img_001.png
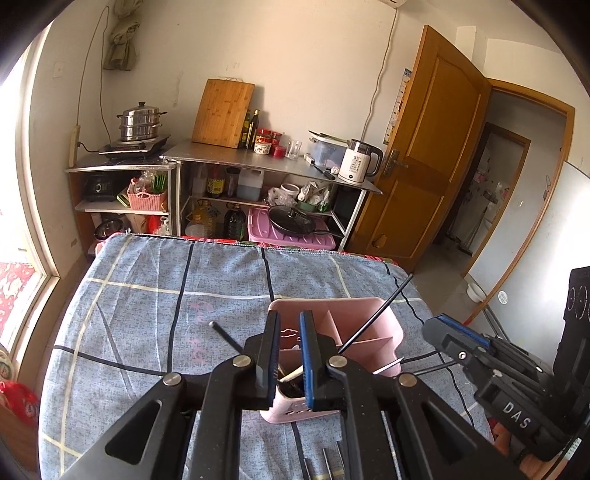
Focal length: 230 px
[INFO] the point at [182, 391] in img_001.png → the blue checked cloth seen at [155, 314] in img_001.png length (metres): 0.31
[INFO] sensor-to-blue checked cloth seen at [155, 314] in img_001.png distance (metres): 0.31
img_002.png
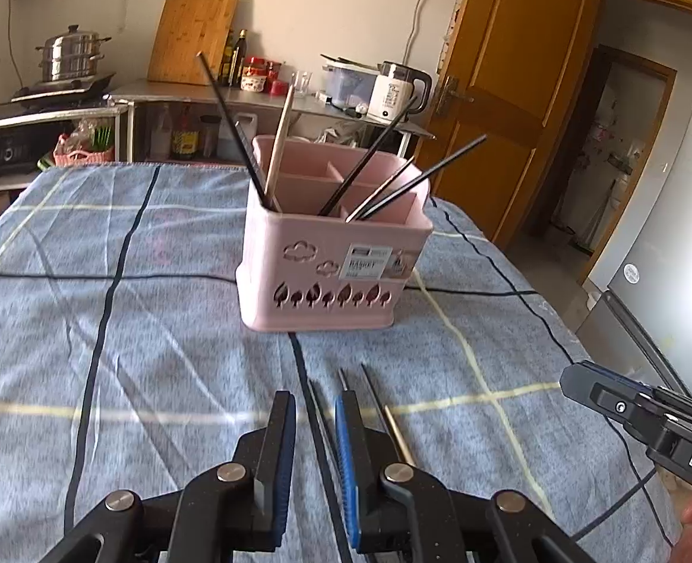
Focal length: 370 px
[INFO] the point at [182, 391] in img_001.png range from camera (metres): 0.06
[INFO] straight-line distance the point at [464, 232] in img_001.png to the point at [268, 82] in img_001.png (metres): 3.56
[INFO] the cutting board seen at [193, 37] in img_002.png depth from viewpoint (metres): 1.17
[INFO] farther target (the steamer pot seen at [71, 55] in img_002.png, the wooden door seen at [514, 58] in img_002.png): wooden door
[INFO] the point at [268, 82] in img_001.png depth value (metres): 1.11
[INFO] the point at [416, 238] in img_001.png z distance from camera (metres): 1.67
